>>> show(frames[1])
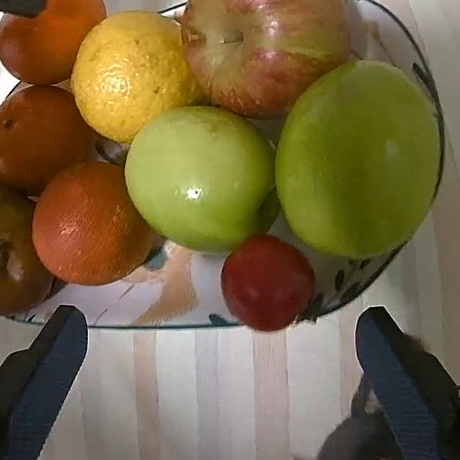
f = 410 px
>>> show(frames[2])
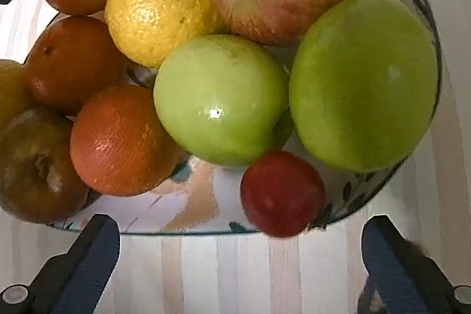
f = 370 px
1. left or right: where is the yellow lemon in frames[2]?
left
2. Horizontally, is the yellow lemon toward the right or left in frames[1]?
left
